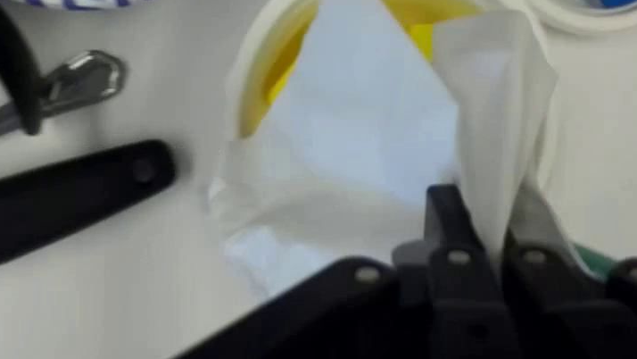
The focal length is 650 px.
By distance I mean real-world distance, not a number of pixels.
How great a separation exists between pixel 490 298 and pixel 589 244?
0.316 meters

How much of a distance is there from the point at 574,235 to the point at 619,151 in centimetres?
5.7

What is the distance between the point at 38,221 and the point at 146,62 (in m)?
0.090

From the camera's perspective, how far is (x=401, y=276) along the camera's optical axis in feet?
0.423

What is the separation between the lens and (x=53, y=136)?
1.024ft

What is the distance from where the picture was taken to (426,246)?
0.476ft

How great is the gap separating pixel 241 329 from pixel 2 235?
0.718 ft

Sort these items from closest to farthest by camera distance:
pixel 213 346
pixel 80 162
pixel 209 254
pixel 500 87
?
1. pixel 213 346
2. pixel 500 87
3. pixel 80 162
4. pixel 209 254

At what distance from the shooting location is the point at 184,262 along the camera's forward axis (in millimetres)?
336

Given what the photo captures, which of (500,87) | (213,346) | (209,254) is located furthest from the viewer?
(209,254)

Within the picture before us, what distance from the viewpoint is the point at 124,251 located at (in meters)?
0.328

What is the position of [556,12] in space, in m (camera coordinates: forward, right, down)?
(0.347, 0.129, -0.091)

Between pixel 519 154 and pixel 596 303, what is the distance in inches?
2.07

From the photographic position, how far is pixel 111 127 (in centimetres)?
32.0

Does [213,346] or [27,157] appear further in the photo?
[27,157]

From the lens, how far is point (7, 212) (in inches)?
11.26

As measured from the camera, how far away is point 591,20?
13.87 inches

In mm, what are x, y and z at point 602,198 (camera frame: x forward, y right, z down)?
(390, 171, 11)

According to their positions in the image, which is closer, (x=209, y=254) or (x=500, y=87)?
(x=500, y=87)

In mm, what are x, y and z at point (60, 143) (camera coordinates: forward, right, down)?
(313, -122, -17)

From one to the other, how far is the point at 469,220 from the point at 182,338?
9.19 inches

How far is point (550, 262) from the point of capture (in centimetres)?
12.5

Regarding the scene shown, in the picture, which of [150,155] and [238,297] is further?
[238,297]
